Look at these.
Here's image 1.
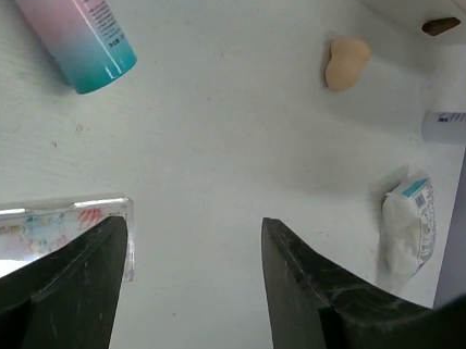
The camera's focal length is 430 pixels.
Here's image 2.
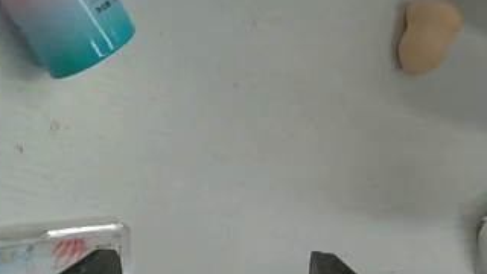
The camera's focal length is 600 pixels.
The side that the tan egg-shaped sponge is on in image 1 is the right.
